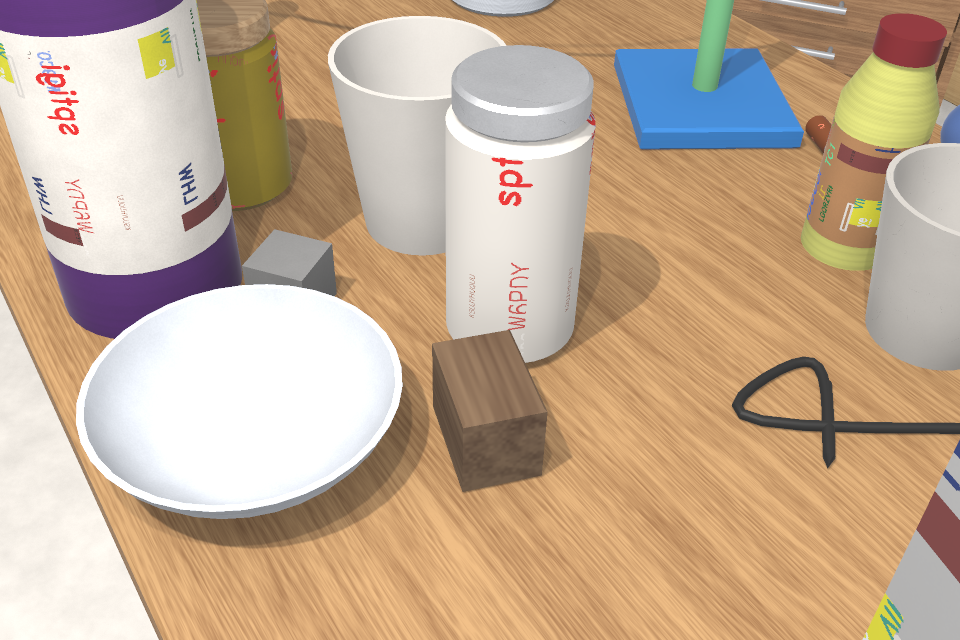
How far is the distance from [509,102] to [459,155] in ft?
0.108

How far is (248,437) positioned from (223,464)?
17mm

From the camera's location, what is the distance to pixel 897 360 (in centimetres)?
48.8

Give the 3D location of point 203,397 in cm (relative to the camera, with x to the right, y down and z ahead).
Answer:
(-12.3, 3.5, 45.5)

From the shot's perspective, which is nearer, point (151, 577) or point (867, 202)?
point (151, 577)

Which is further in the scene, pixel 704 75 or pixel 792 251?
pixel 704 75

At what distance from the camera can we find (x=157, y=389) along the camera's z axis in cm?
44.7

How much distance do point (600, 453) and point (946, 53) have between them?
1.589 m

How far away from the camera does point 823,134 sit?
622mm

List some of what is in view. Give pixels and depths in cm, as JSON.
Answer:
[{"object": "cup", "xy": [400, 125], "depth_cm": 47.9}, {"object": "bowl", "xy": [239, 400], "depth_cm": 45.4}]

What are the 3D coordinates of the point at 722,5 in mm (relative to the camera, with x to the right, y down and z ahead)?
(146, -190, 616)

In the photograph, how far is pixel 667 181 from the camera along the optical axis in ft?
1.974

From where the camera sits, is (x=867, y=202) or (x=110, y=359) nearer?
(x=110, y=359)

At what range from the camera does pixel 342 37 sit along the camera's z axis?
0.514 m

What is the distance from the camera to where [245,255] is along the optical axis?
54.0 centimetres

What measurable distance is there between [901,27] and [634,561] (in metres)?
0.278

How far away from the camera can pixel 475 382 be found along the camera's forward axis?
41.3 centimetres

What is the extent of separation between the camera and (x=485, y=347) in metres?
0.429
